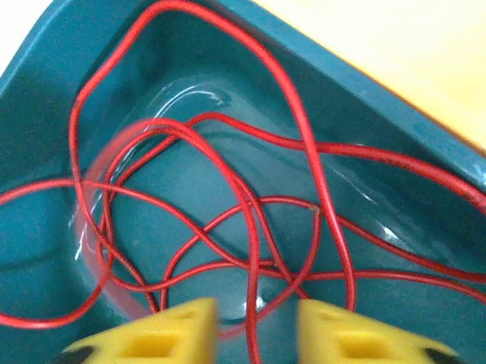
Operator: Is the gripper going to be short of the deep teal plastic tray at (183, 69) even after moving 5 cm in the direction it points?
Robot: Yes.
Operator: Which horizontal and vertical shift centers the end effector on the deep teal plastic tray at (183, 69) in centimeters?
Robot: 3.5 left and 6.0 up
